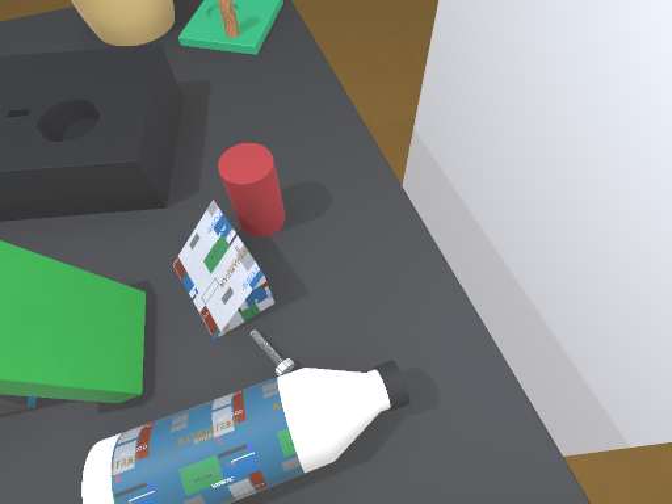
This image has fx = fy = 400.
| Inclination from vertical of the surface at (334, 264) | 90° |
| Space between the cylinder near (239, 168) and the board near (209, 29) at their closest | 9.0 inches |
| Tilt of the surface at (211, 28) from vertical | 89° |
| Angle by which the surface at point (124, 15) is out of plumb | 6° |
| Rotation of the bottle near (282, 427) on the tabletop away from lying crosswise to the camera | 20° |
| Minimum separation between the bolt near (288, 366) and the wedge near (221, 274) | 0.6 inches |
